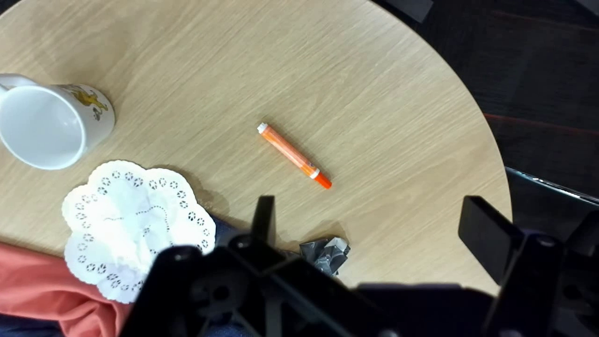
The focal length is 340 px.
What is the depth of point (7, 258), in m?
0.531
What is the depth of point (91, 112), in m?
0.397
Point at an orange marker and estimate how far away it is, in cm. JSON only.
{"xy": [295, 156], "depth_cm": 46.8}
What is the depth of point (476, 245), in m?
0.146
